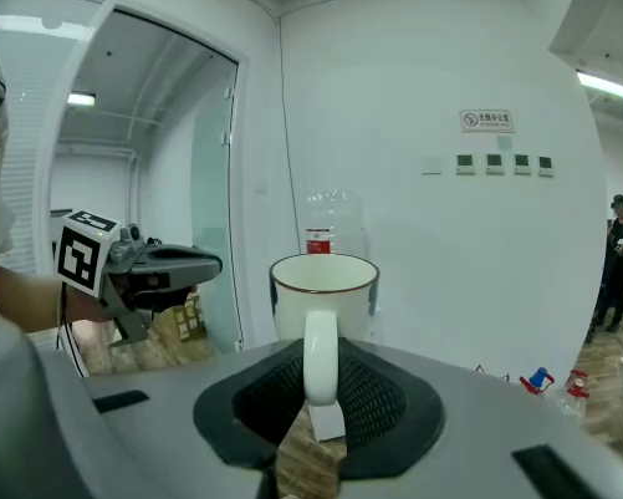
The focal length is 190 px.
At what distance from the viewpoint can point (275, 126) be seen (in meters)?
1.145

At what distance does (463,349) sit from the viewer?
0.712 m

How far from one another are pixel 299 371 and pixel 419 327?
0.982m

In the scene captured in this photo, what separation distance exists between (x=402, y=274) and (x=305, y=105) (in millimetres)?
1165

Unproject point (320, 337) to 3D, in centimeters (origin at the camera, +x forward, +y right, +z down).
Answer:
(9.8, 0.4, 4.9)

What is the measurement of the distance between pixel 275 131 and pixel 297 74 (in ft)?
1.492

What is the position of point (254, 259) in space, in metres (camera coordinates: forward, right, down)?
(1.191, -0.369, 0.065)

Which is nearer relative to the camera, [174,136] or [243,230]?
[243,230]

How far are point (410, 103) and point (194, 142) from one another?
1826 mm

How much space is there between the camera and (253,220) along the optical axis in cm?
116.7

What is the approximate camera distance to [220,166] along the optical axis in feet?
3.557

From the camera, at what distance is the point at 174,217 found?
7.196 feet

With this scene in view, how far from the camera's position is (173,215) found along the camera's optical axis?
7.281 ft

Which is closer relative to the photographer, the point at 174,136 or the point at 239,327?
the point at 239,327

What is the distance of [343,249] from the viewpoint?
27.87 inches

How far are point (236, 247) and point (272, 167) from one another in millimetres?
576

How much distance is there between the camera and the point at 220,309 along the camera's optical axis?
1.361 metres

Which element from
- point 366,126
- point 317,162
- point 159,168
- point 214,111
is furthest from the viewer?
point 159,168

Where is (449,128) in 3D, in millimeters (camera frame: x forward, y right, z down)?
(650, 631, -559)

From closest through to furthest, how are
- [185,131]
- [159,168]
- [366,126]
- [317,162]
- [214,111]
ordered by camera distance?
[366,126] → [317,162] → [214,111] → [185,131] → [159,168]

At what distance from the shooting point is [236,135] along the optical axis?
3.325ft

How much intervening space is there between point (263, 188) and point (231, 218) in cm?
30.1

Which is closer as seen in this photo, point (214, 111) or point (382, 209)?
point (382, 209)
